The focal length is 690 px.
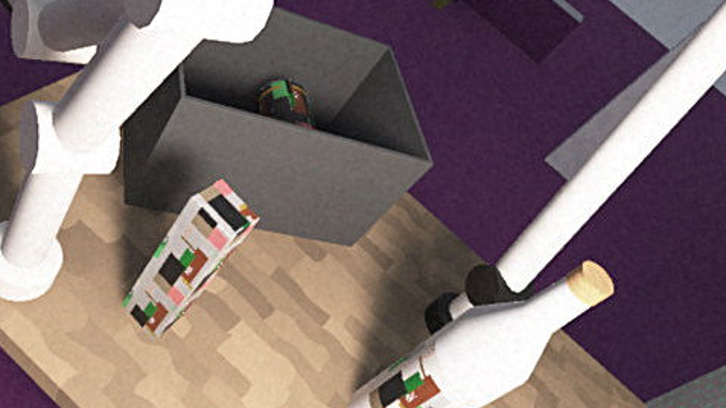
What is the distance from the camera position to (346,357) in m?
0.778

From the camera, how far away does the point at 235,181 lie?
73.7cm

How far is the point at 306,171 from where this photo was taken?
750 mm

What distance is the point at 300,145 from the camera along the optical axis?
714 millimetres

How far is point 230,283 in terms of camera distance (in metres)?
0.745

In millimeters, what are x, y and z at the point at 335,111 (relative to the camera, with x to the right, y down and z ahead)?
(-41, -129, 971)

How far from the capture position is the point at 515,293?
0.817 meters

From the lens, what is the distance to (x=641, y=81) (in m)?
2.714

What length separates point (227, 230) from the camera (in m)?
0.542

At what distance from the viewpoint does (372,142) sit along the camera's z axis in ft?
2.918

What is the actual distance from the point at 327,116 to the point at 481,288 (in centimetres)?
32.4

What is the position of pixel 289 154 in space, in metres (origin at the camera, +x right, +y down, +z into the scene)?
(-0.078, -0.052, 0.722)

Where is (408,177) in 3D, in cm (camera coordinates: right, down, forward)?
(4.9, -3.0, 79.9)
